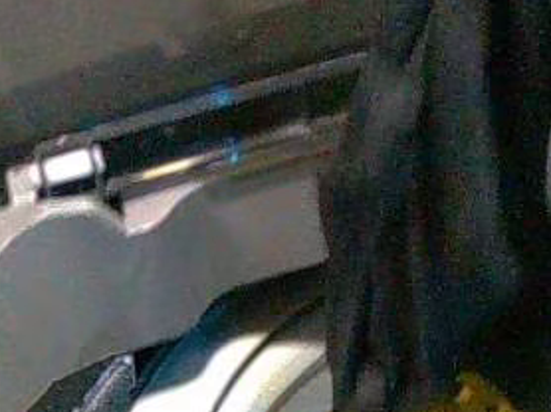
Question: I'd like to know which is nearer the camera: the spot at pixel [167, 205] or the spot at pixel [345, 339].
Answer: the spot at pixel [345, 339]

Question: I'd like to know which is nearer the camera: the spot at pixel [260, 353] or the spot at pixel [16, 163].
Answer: the spot at pixel [16, 163]

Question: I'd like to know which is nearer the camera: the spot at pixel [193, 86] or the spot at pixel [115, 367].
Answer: the spot at pixel [115, 367]

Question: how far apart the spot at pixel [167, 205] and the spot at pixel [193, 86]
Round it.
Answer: 6 cm

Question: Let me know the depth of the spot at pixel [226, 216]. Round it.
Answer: 39 cm

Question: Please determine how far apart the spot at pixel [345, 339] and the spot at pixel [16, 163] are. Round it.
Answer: 16 cm

